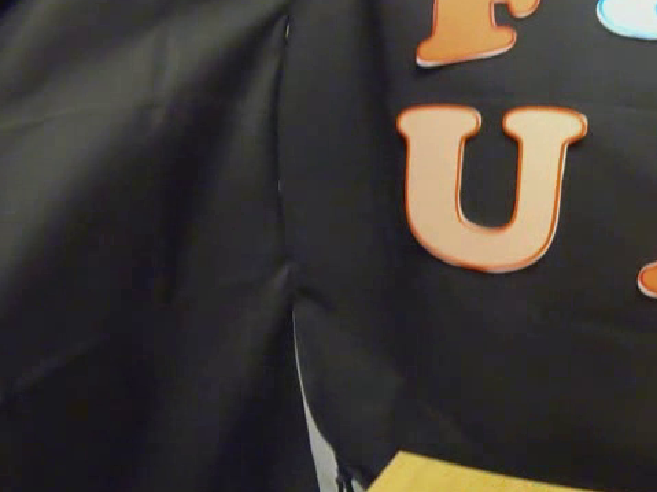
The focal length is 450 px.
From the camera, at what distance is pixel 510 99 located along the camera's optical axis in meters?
0.635

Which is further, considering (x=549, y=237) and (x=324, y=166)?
(x=324, y=166)

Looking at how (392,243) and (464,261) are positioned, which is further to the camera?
(392,243)

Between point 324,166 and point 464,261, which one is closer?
point 464,261

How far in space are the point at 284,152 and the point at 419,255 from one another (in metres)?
0.406

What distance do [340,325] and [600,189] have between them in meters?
0.652

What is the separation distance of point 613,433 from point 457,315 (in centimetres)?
37.7

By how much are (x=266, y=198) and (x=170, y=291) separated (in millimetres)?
308

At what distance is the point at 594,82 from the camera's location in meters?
0.541

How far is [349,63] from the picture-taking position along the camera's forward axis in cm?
85.7

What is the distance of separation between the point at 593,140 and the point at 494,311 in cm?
36.5

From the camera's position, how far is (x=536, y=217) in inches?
24.58

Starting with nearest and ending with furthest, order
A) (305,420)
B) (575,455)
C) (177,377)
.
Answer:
1. (575,455)
2. (177,377)
3. (305,420)

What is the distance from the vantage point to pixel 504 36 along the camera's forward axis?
63.3 centimetres

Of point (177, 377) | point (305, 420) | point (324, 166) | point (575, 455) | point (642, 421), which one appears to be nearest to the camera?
point (642, 421)

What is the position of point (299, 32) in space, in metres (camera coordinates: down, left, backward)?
(-0.548, 0.127, -0.914)

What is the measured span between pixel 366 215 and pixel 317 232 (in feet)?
0.408

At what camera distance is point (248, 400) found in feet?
3.067

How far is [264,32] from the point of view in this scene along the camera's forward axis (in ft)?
2.917

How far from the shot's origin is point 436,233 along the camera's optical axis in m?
0.761

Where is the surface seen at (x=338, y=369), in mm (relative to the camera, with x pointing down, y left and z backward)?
(330, -13, -1028)

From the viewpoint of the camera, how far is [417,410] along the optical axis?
2.856 feet

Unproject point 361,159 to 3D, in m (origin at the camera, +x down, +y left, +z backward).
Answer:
(-0.194, -0.055, -0.874)
